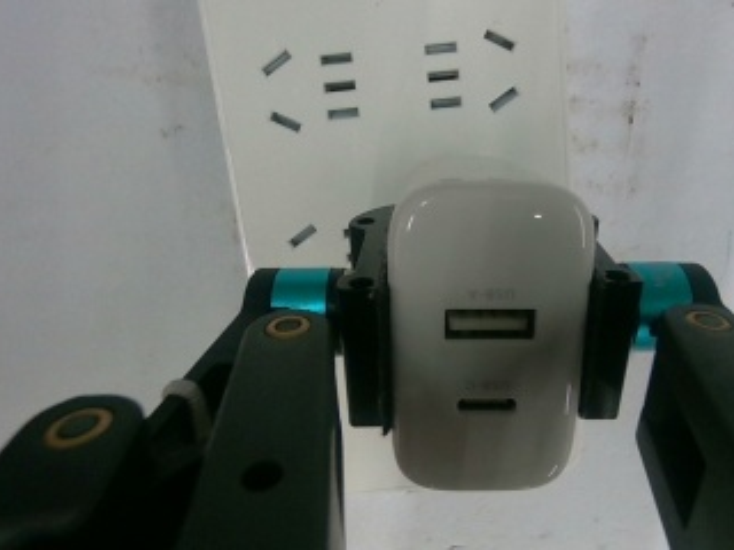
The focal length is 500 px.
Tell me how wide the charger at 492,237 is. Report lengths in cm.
3.4 centimetres, roughly.
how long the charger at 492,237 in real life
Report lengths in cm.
around 6.0 centimetres
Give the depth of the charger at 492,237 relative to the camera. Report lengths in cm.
8.6 centimetres.
